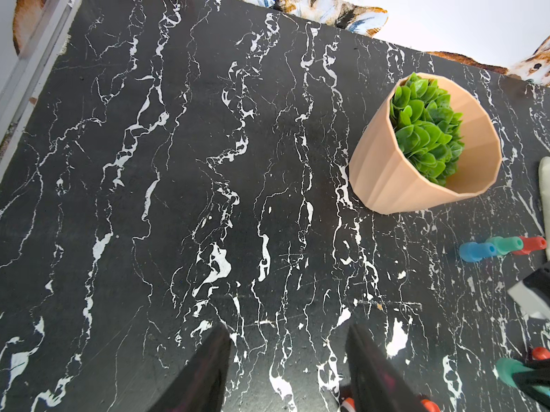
The arm's lateral step to align the jaws with the beige pot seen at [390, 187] is 10.7 cm right.
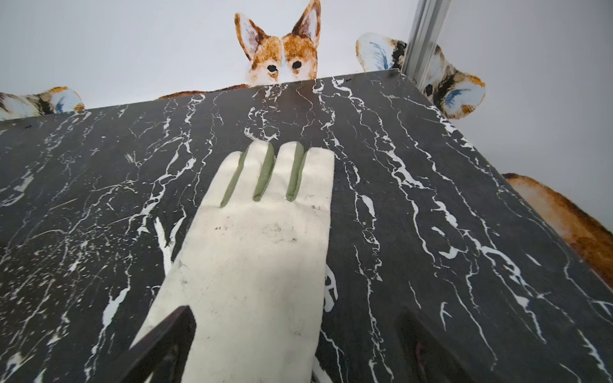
The arm's lateral step to align the jaws with the white glove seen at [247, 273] is 4.1 cm left.
